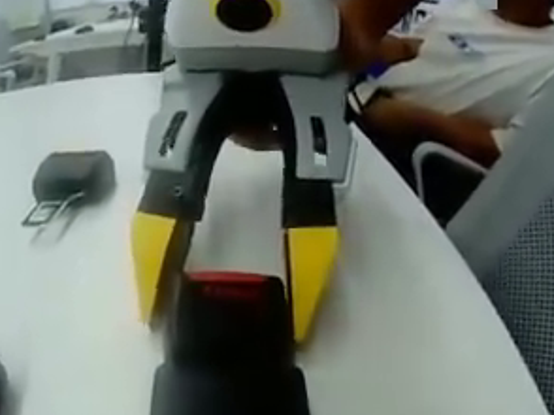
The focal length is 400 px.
What's the z-distance of the spot at (468, 225) from the camera? Report lengths in cm.
28.0 centimeters
What's the z-distance of the spot at (498, 385) from the camera? Report lengths in cm.
16.3 centimeters
What's the z-distance of the spot at (230, 395) from the camera? Report lengths in cm.
11.1 centimeters
What's the z-distance of the spot at (404, 66) from the camera? Report lengths in cm.
95.8 centimeters
What's the z-distance of the spot at (421, 183) from the camera? Report lengths in cm.
83.5 centimeters
